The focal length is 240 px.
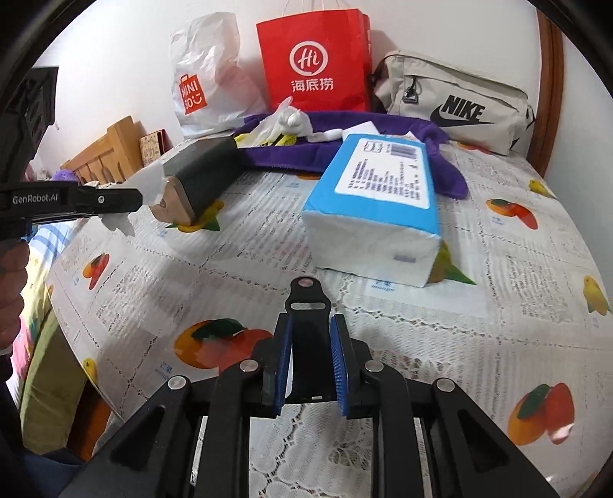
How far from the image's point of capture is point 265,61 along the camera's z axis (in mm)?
388

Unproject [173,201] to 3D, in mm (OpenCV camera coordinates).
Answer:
(-153, -65, 224)

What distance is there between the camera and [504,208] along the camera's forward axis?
22.0 centimetres

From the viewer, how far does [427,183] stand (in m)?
0.156

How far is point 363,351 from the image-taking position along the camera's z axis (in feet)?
0.297

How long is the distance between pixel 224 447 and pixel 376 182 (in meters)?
0.167

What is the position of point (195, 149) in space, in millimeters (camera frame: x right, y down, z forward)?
(-152, -144, 257)

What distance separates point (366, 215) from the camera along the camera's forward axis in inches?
5.34

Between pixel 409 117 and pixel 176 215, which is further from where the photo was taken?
pixel 409 117

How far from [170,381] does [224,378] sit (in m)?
0.020

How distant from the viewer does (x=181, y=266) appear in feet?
0.666

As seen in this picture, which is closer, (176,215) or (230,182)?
(176,215)

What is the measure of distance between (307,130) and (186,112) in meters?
0.361

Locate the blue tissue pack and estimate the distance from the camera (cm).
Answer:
[377, 199], 14.3 cm

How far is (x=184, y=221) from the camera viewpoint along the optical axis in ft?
0.802

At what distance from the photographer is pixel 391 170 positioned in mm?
168

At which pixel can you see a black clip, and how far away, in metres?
(309, 329), 0.125 metres

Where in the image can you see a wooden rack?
[107,153]

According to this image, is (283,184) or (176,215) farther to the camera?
(283,184)

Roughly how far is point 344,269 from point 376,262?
0.088ft
